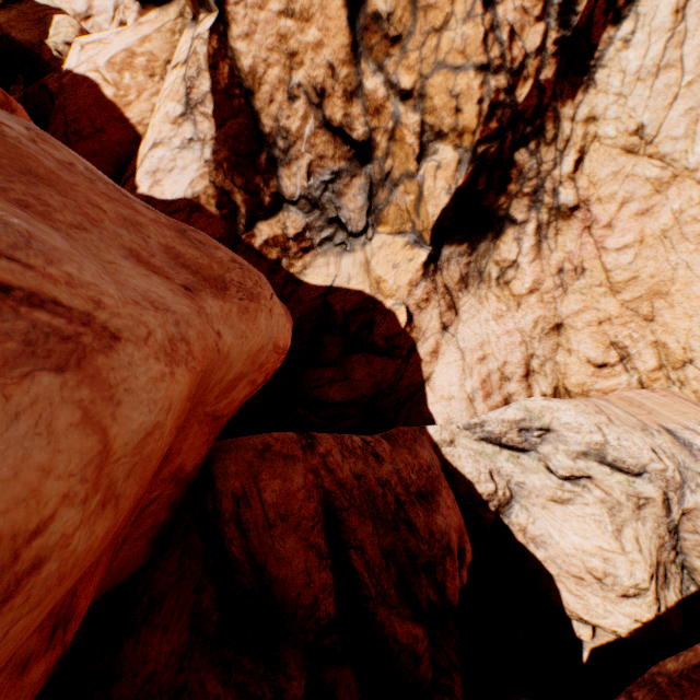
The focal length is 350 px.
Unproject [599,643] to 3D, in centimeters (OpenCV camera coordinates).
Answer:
(823, 967, 1152)

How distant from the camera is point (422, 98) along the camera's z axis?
39.5ft

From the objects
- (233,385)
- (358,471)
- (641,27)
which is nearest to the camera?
(233,385)

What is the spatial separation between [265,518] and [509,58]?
14.8 metres

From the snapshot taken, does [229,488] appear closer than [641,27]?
Yes

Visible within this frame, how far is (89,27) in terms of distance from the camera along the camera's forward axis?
2819 centimetres

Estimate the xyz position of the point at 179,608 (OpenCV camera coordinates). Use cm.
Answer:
(-308, 469, 634)

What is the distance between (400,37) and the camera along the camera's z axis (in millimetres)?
11531

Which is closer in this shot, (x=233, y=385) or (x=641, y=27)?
(x=233, y=385)

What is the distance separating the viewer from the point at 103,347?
2.75 metres

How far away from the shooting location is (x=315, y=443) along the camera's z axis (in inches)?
376

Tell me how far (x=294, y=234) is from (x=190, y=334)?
12994 mm

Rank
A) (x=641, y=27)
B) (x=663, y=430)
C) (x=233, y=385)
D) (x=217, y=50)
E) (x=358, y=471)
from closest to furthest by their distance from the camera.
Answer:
(x=233, y=385) < (x=358, y=471) < (x=663, y=430) < (x=641, y=27) < (x=217, y=50)

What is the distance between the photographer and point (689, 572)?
9.95m

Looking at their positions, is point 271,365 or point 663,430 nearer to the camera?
point 271,365

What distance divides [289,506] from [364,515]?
5.83 ft

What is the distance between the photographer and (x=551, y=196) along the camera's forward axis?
1291 cm

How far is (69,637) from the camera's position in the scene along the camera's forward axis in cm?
313

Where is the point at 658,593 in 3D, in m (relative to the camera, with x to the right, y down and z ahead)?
(8.33, 6.56, 9.44)

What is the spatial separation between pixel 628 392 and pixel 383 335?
8503mm

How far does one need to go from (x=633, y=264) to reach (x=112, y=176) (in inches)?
859

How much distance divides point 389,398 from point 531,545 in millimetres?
6323

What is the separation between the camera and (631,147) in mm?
12586
